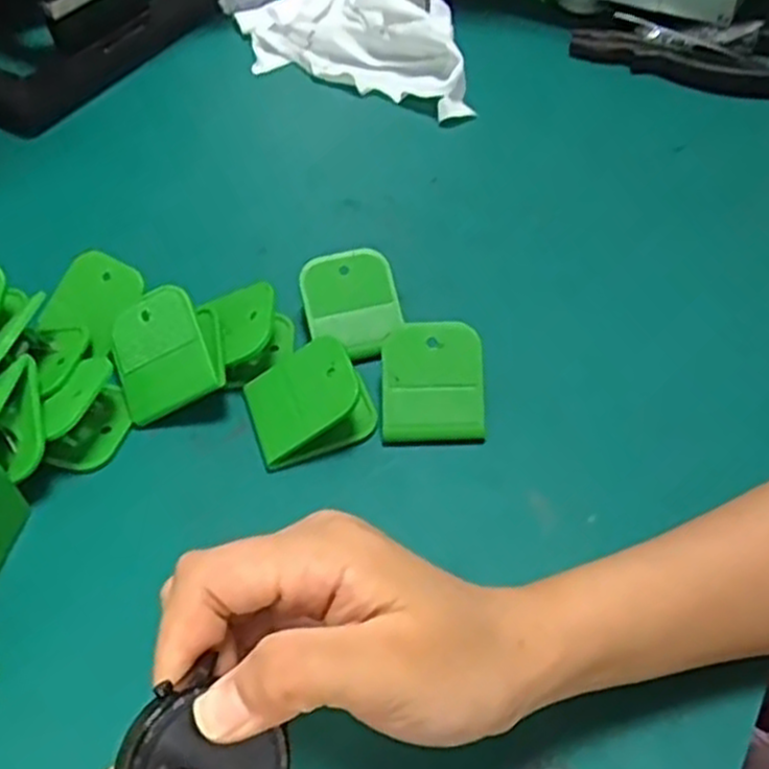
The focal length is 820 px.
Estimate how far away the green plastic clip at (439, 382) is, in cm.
38.3
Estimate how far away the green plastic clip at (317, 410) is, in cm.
37.6
